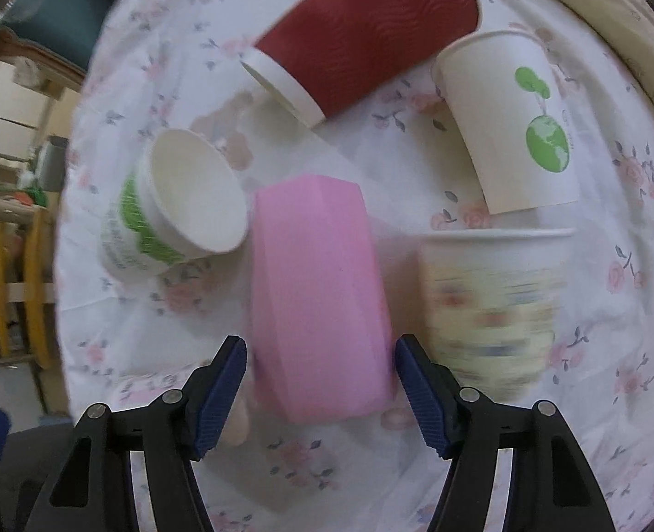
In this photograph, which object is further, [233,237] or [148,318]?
[148,318]

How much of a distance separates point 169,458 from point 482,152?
0.16 metres

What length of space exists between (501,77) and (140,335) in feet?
0.88

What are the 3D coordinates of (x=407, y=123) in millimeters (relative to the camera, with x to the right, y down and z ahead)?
(47, -82, 145)

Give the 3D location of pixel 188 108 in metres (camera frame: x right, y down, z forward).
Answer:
(-0.105, -0.120, 0.172)

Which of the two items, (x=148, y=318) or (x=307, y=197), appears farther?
(x=148, y=318)

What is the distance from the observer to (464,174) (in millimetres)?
138

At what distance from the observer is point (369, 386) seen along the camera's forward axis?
3.75 inches

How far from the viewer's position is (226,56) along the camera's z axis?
16.7 cm

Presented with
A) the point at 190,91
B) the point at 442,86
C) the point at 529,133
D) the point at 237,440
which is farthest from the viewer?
the point at 190,91

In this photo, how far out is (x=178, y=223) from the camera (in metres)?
0.11

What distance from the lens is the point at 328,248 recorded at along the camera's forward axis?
0.10 metres

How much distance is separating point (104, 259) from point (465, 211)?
208 millimetres

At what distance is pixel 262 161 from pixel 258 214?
0.218 ft

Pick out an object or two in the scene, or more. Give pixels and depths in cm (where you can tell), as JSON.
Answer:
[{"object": "red ribbed cup", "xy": [364, 31], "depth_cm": 10.3}, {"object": "globe-print cup", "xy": [516, 118], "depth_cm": 8.6}, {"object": "green-leaf cup", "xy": [171, 210], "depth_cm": 10.5}, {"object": "pink faceted cup", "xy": [318, 293], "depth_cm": 10.0}, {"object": "yellow patterned cup", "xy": [493, 307]}]

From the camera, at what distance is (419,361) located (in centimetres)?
9.1

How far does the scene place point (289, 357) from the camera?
0.10 meters

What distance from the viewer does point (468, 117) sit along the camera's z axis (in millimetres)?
107
